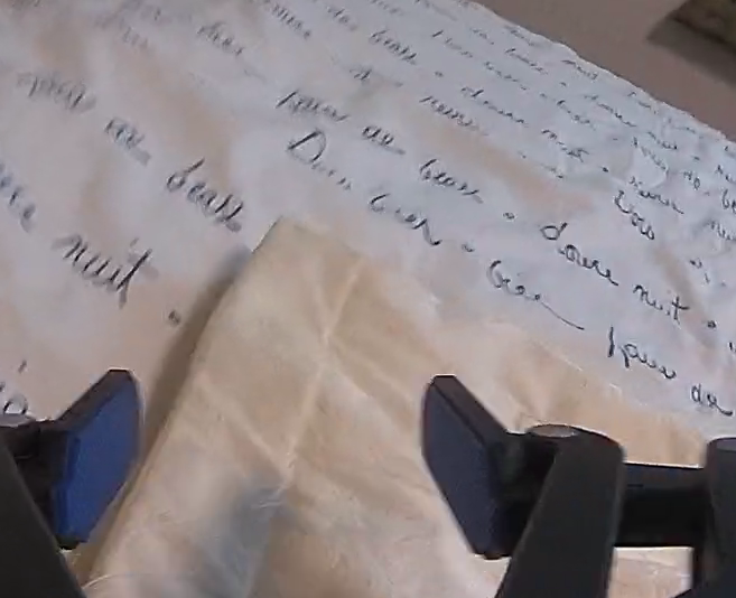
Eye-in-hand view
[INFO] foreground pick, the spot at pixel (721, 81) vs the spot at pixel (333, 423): spot at pixel (333, 423)
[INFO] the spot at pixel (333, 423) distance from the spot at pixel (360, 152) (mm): 192
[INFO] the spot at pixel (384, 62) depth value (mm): 524
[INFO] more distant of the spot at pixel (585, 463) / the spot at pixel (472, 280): spot at pixel (472, 280)
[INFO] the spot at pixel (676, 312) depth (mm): 424
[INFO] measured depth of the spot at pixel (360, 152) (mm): 414
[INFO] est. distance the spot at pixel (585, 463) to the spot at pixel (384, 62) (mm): 458
